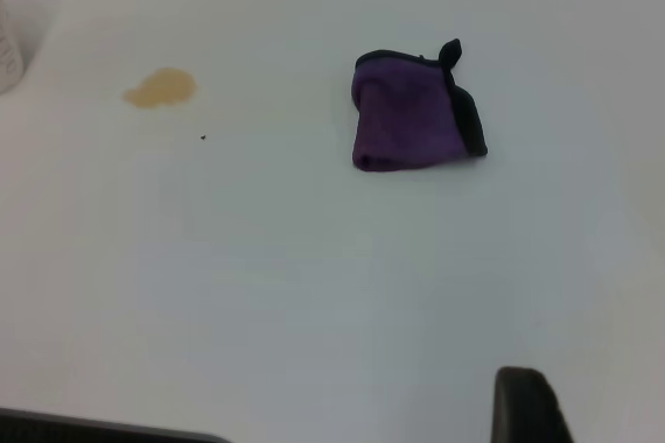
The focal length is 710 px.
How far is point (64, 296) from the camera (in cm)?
52.2
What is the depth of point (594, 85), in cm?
64.0
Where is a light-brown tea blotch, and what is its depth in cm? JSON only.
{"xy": [160, 88], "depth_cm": 63.0}
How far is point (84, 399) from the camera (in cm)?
48.2
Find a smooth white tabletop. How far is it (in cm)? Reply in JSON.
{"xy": [338, 310], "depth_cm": 51.9}
